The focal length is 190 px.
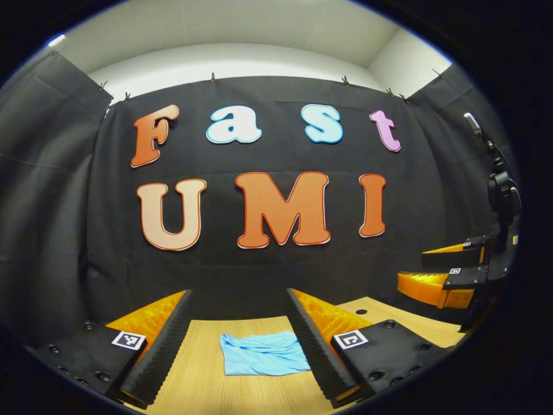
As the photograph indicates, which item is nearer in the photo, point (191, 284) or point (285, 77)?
point (191, 284)

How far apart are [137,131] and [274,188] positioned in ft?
2.74

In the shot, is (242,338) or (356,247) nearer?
(242,338)

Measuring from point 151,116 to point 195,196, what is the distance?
0.63 meters

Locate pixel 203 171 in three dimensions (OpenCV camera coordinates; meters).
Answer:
(-0.310, -0.180, 0.756)

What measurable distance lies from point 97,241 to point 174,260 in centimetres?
43.0

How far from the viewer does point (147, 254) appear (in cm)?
67.1

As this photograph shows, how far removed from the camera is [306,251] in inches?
30.00

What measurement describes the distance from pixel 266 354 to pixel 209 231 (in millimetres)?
586

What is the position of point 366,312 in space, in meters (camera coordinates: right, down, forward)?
(0.446, 0.524, 0.666)

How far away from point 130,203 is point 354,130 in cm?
121.2

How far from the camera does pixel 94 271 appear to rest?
531 mm

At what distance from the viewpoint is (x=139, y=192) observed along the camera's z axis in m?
0.71

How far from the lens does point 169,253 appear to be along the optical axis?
688 millimetres

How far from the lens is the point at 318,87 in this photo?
896mm

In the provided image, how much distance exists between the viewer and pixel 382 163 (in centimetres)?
86.8

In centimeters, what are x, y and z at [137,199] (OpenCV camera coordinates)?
(-64.2, -4.6, 70.5)

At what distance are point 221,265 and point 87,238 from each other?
2.356 ft

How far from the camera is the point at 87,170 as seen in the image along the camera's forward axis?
604 millimetres

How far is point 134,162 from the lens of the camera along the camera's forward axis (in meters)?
0.72

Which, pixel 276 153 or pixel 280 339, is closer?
pixel 280 339
